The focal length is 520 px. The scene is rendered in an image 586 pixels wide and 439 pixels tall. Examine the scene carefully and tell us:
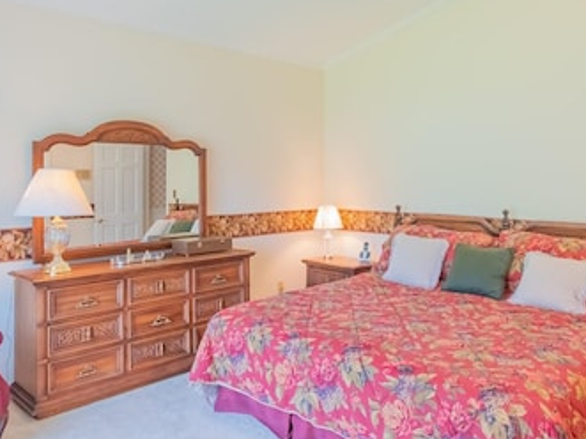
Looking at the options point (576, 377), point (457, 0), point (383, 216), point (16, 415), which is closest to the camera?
point (576, 377)

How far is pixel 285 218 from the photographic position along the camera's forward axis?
5.28 m

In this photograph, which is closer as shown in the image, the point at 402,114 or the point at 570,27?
the point at 570,27

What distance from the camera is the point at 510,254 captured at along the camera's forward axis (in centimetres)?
365

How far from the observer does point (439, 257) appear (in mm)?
3893

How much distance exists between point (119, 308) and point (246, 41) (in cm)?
248

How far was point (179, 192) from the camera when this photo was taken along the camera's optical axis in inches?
175

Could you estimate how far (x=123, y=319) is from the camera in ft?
12.1

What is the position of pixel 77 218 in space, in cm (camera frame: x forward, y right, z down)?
(389, -154, -3)

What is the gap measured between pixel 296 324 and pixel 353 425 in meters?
0.66

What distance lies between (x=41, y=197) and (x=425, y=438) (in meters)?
2.62

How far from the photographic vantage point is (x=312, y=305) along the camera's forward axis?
337 centimetres

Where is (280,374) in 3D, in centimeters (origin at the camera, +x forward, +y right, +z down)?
(285, -6, 80)

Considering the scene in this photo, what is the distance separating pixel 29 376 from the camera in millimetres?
3473

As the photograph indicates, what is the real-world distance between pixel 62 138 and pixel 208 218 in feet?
4.53

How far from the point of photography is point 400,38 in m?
4.77

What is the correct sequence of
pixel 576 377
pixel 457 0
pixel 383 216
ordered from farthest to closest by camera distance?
pixel 383 216 > pixel 457 0 > pixel 576 377

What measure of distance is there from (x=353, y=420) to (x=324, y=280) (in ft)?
7.90

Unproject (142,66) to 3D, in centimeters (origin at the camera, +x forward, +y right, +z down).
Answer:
(414, -118, -123)

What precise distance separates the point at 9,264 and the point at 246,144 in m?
2.15

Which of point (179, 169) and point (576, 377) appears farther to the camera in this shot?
point (179, 169)

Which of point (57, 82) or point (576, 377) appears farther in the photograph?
point (57, 82)

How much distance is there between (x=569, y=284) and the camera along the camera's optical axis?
3165 mm
